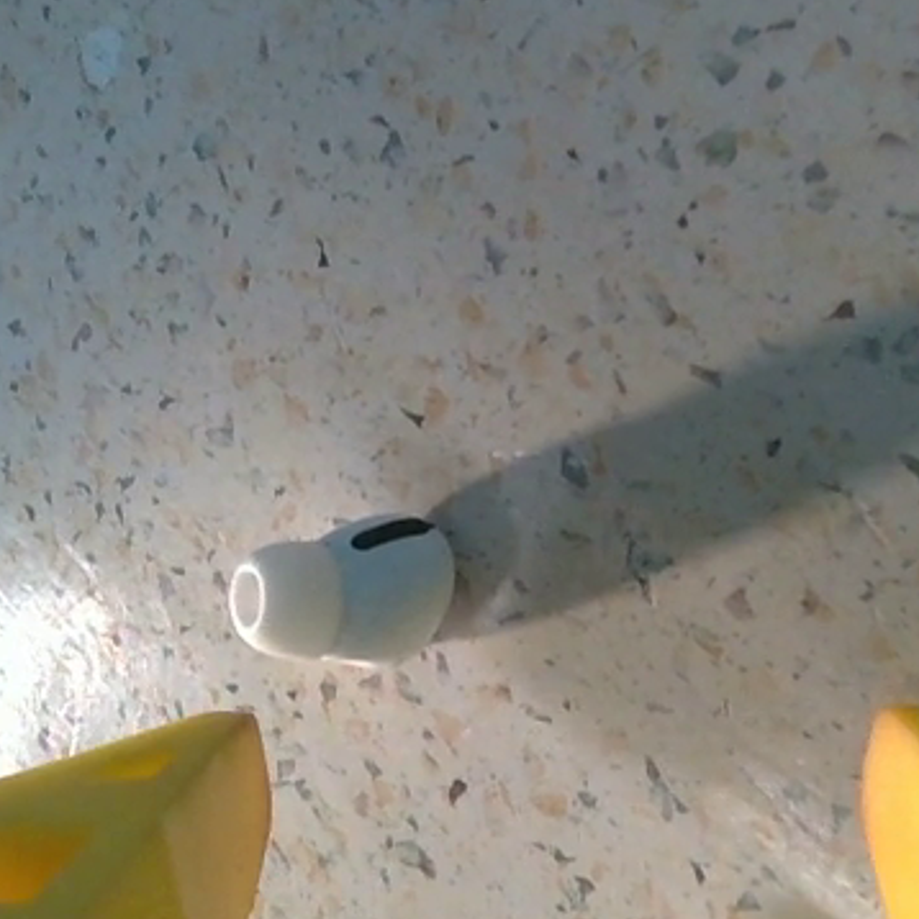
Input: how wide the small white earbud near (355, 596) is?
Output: 0.5 inches wide.
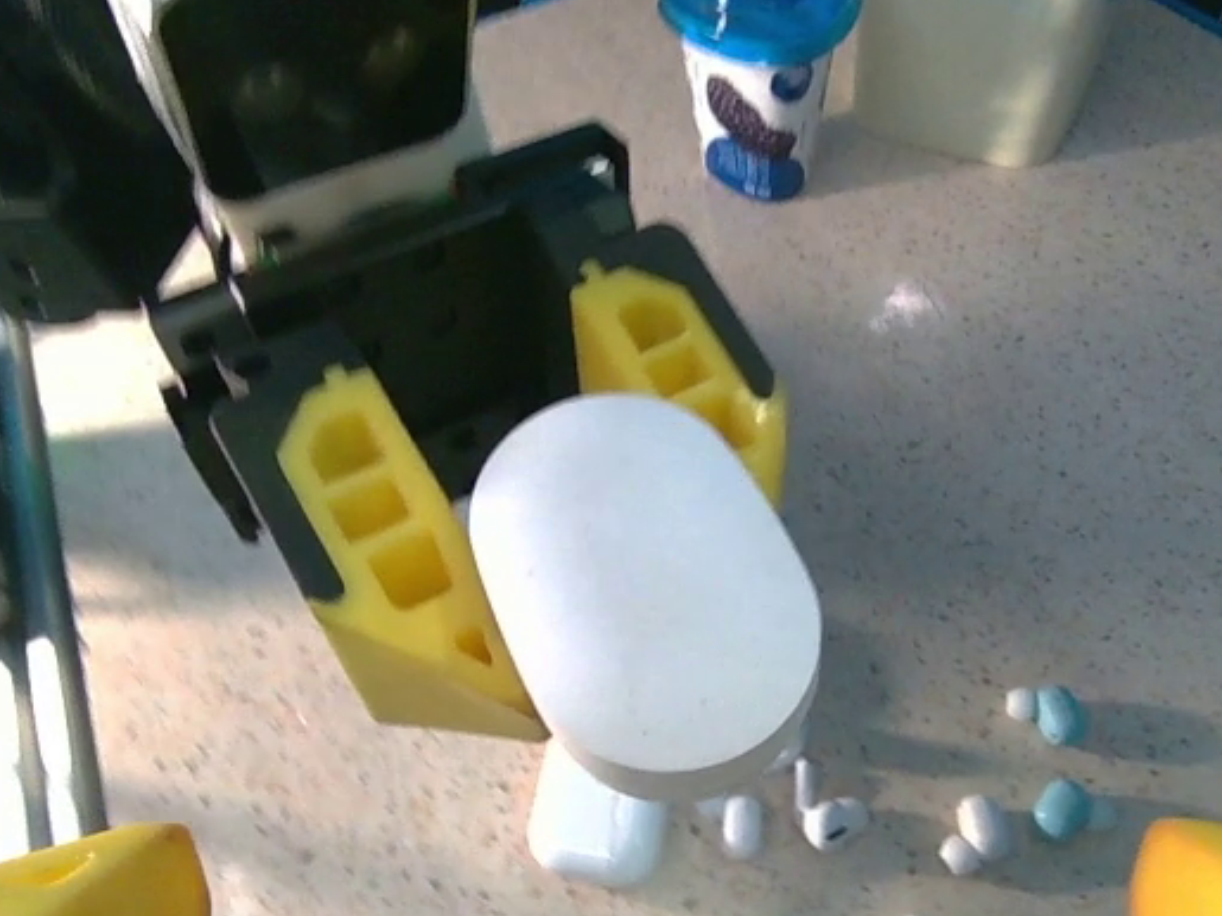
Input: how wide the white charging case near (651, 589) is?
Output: 1.6 inches wide.
